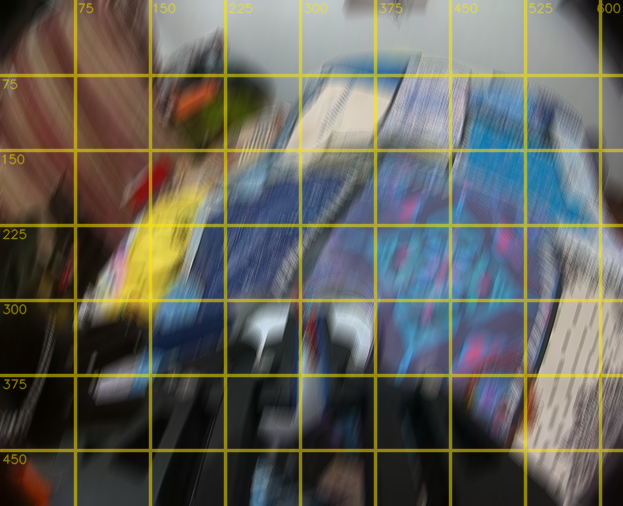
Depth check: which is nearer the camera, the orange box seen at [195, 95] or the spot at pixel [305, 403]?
spot at pixel [305, 403]
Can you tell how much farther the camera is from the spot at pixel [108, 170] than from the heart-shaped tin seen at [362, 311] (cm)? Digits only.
105.7
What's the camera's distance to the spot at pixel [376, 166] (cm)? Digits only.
24.0
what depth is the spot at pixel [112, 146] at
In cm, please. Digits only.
115.9
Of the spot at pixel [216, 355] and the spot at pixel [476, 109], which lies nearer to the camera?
spot at pixel [216, 355]
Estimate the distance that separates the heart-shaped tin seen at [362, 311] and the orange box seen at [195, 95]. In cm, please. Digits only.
154.1
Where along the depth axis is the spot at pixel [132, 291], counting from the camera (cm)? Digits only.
40.0
